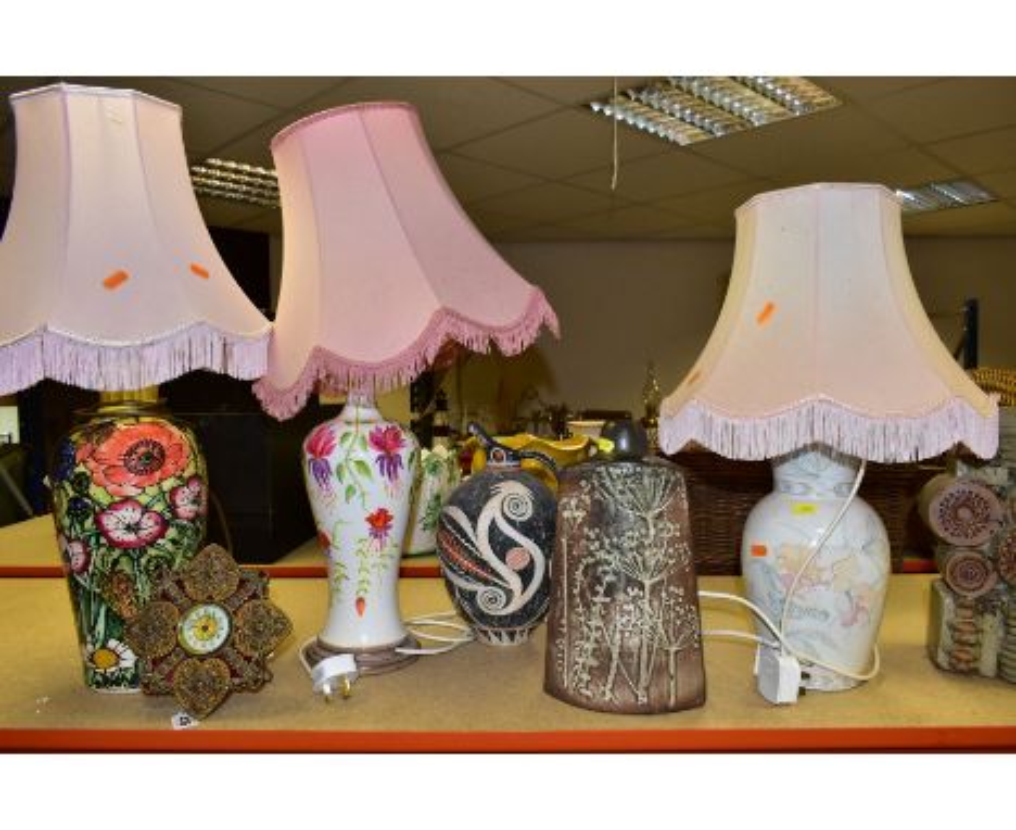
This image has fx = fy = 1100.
<question>Tell me how far it is between the floral ceramic vase @ x=124, y=524 and the black and white abstract vase @ x=498, y=548. Measure in meters.</question>
<answer>0.44 meters.</answer>
<question>Can you tell if the pink fringed lampshade @ x=826, y=342 is more than 1.6 meters away from the camera? True or false?</question>
<answer>False.</answer>
<question>Find the distance between the surface at x=630, y=646 and the camera. Measure in meters.</question>
<answer>1.19 meters.</answer>
<question>What's the camera's distance to the floral ceramic vase @ x=124, y=524 (meters)?</question>
<answer>1.27 meters.</answer>
<question>What distance is the black and white abstract vase @ x=498, y=548 from the camera at (meters)?</question>
<answer>1.35 meters.</answer>
